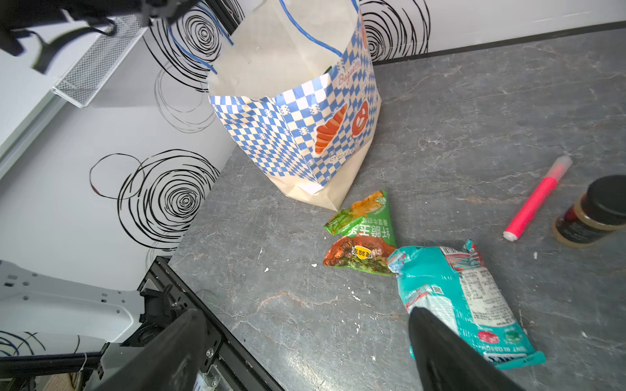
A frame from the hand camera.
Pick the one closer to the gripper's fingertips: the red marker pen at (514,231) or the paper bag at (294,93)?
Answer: paper bag
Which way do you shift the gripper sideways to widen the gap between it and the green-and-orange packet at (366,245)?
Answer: left
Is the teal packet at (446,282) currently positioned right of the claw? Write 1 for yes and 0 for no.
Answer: 1
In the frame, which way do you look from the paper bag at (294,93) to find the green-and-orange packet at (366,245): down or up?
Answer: down
